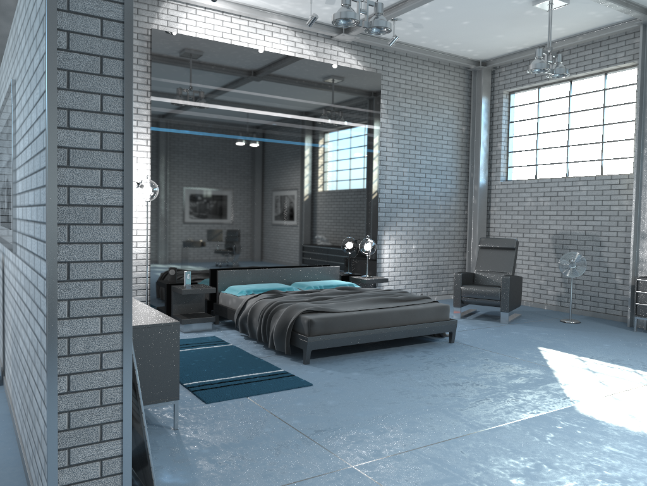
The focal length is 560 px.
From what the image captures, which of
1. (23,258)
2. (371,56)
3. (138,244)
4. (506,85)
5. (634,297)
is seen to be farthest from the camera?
(506,85)

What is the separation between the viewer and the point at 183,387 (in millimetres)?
4375

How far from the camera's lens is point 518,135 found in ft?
30.4

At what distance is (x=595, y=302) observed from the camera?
7.98 m

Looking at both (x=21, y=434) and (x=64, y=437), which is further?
(x=21, y=434)

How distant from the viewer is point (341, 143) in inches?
316

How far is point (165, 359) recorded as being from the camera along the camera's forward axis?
11.3 feet

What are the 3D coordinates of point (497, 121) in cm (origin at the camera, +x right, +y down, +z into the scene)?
(292, -203, 940)

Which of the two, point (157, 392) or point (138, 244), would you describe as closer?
point (157, 392)

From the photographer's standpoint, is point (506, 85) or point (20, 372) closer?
point (20, 372)

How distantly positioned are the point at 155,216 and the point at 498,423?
4.55 metres

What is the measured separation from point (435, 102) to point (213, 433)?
7.12 meters

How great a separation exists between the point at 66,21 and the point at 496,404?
361 centimetres

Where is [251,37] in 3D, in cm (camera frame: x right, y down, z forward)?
(-95, -270, 735)

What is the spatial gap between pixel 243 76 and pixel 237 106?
1.32 ft

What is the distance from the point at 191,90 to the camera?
6.80 meters

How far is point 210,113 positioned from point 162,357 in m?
4.22

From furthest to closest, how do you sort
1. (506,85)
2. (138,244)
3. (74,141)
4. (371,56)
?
(506,85)
(371,56)
(138,244)
(74,141)

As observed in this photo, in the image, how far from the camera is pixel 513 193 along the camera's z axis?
9140 mm

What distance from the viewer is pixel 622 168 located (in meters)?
7.84

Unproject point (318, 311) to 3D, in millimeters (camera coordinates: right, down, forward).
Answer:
(-53, 669, 5521)

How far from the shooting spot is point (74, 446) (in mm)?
2173

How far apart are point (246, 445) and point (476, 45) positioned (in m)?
7.27
